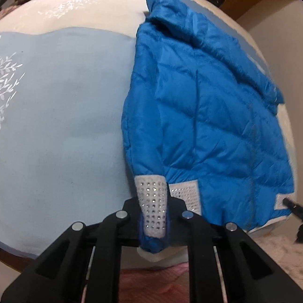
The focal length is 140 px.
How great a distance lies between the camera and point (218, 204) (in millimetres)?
133

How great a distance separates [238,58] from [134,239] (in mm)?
378

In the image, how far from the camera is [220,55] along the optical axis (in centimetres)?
21.2

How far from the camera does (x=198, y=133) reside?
0.479 ft

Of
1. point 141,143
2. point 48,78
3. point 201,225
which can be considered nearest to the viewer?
point 201,225

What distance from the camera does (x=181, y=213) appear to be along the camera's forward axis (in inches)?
3.03

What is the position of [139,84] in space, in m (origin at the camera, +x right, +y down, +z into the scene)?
(-0.011, -0.062, 0.122)

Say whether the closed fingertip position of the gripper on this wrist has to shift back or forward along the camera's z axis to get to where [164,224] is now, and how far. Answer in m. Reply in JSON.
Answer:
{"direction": "back", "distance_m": 0.049}

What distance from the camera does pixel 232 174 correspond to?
0.503 ft

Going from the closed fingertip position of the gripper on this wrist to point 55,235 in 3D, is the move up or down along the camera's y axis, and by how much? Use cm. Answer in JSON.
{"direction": "down", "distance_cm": 4.3}

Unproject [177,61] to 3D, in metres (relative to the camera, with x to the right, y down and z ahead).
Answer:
(0.034, -0.119, 0.162)

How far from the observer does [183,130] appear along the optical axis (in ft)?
0.453

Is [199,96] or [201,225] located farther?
[199,96]

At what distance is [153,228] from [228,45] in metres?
0.376

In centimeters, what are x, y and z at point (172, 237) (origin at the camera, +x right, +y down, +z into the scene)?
(1.1, 4.5, 6.4)

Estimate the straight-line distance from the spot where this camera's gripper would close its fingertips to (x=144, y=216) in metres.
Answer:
0.049

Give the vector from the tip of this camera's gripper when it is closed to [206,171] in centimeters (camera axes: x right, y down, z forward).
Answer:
(5.8, -1.4, 1.3)

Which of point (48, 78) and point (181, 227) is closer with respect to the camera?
point (181, 227)

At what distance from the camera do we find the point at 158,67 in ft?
0.485

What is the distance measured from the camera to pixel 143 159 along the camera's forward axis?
0.094 m

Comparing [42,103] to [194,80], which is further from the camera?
[194,80]

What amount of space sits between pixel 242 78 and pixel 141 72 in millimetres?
251

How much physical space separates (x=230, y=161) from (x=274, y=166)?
134 mm

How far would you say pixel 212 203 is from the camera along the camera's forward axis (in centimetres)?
13.1

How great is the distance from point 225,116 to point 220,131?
0.024 metres

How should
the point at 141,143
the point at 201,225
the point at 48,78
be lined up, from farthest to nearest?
the point at 48,78 > the point at 141,143 > the point at 201,225

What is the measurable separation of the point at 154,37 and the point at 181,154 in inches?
6.91
